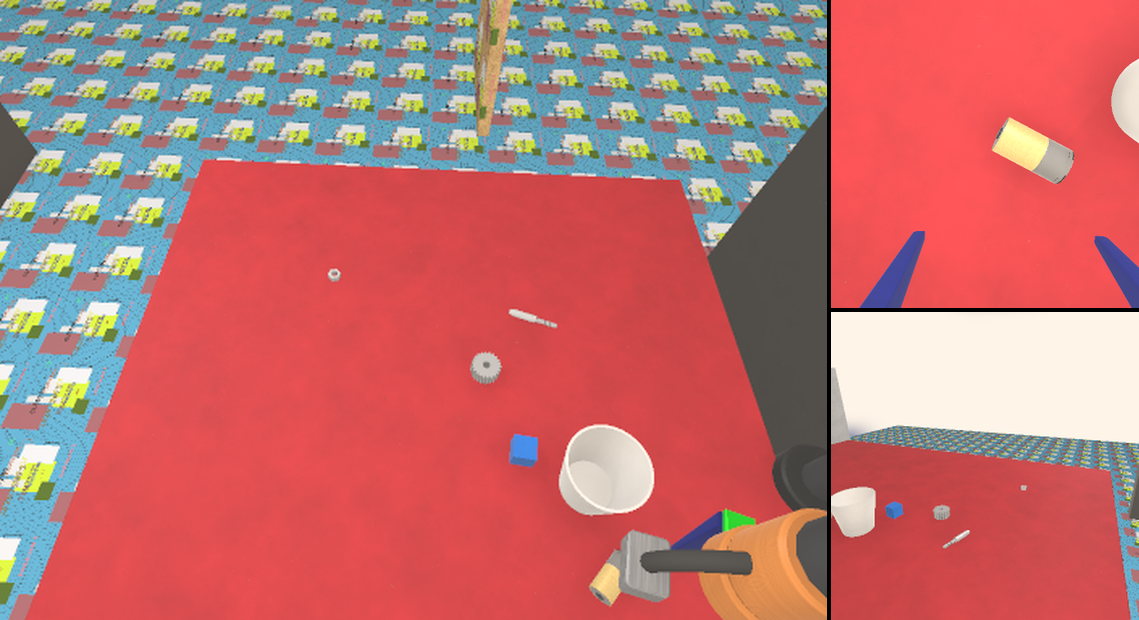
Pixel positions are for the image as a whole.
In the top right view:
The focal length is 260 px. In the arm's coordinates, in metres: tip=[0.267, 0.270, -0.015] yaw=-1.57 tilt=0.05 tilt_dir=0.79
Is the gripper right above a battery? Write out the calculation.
Battery: at (1033, 150)
Where the gripper would land: (1004, 178)
Gap right in the picture ≈ 0.017 m
Gap up in the picture ≈ 0.028 m
Picture right, in the arm's axes = (cos(yaw), sin(yaw)) = (cos(-1.57), sin(-1.57)) = (0.001, -1.000)
Picture up, in the arm's axes = (-sin(yaw), cos(yaw)) = (1.000, 0.001)
Move = gap right · picture right + gap up · picture up = 0.017 · (0.001, -1.000) + 0.028 · (1.000, 0.001) = (0.028, -0.017) m
Goal = tip + move = (0.267, 0.270) + (0.028, -0.017) = (0.295, 0.253) m
Length of the move = √(0.028² + (-0.017)²) = 0.033 m
Lined up (within 0.02 m)? 0.033 ≥ 0.02, so no
